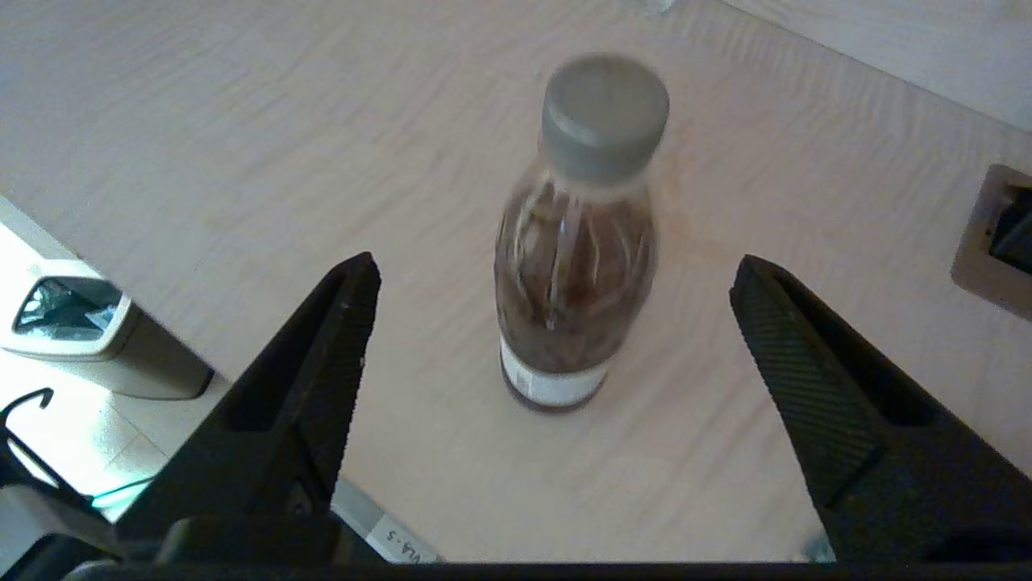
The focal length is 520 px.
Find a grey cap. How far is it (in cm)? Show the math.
Position in the image: (607, 102)
Endpoints: (594, 181), (614, 54)
Size in the image = √((614 − 594)² + (181 − 54)²) = 129 px
Actual size ≈ 3.2 cm
Depth = focal length × actual size ÷ size in the image = 520 × 3.2 ÷ 129 = 12.9 cm
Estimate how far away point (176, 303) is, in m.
0.351
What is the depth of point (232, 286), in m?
0.356
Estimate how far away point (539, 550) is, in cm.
29.3
